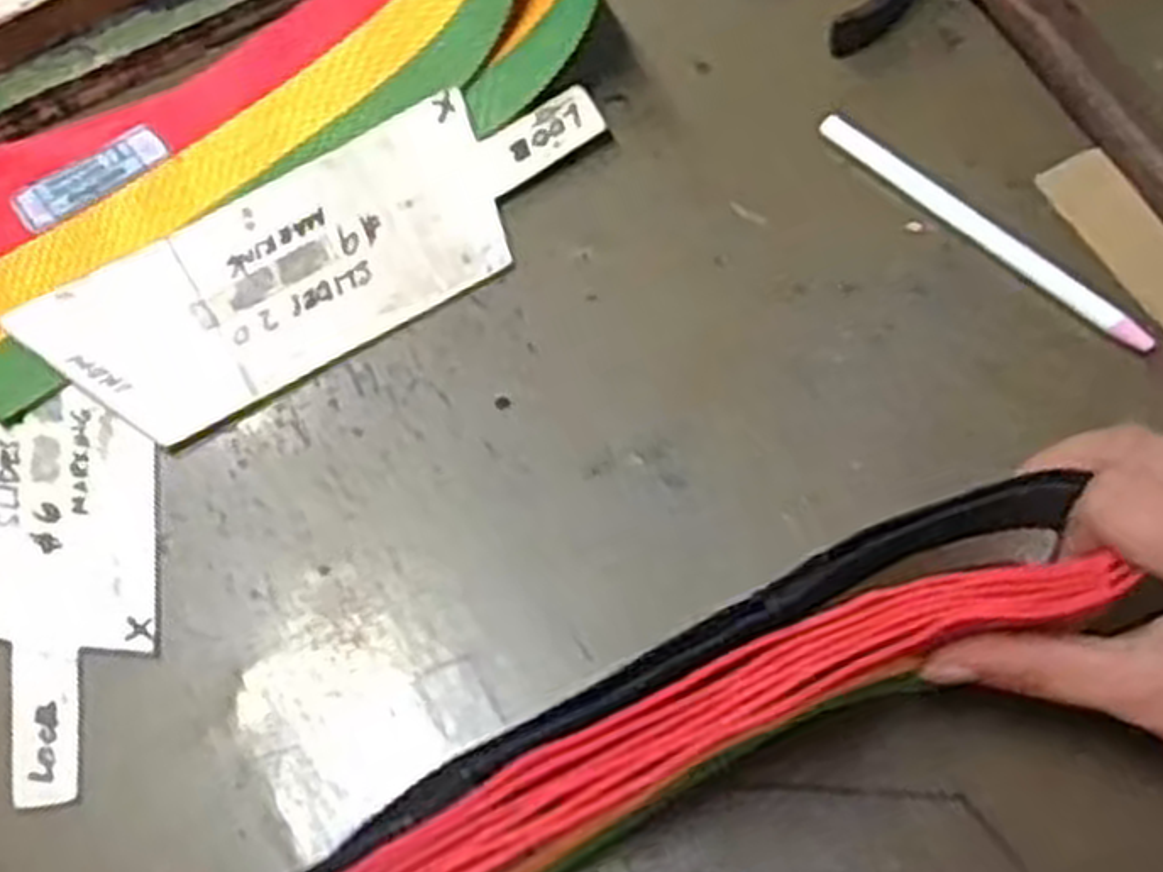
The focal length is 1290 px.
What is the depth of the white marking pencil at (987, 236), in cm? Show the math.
Edge pixels: (821, 121), (1153, 350)
Actual size across the line of sight ≈ 14.6 cm
Size in the image = √((1153 - 821)² + (350 - 121)²) = 403 px
Distance from the camera = focal length · actual size / size in the image = 1290 · 14.6 / 403 = 46.7 cm
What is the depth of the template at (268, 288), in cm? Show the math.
Edge pixels: (76, 388), (604, 120)
Actual size across the line of sight ≈ 22.1 cm
Size in the image = √((604 - 76)² + (388 - 120)²) = 592 px
Distance from the camera = focal length · actual size / size in the image = 1290 · 22.1 / 592 = 48.2 cm
